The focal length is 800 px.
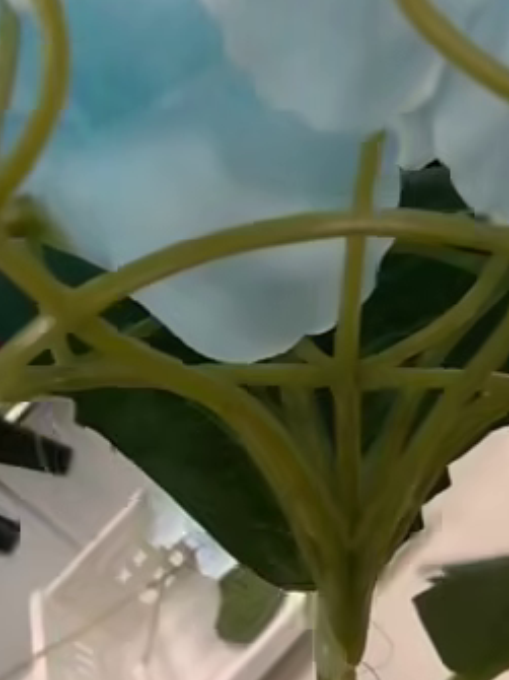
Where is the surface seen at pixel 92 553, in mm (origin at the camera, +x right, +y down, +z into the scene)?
(-171, 227, 859)

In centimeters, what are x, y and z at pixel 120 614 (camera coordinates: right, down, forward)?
(-14.4, 29.8, 87.0)

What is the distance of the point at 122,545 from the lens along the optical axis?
0.866 m

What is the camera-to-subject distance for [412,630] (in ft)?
1.923

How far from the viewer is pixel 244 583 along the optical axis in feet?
2.451

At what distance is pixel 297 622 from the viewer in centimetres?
64.8

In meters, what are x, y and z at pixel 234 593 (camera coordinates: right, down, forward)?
(-0.018, 0.240, 0.749)

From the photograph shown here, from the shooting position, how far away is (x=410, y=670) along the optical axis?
55.7 cm

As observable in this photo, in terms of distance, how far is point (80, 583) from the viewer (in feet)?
2.788

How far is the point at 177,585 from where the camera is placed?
88.1 cm

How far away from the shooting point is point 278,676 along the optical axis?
66.1 cm

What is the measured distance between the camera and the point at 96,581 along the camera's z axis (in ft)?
2.815
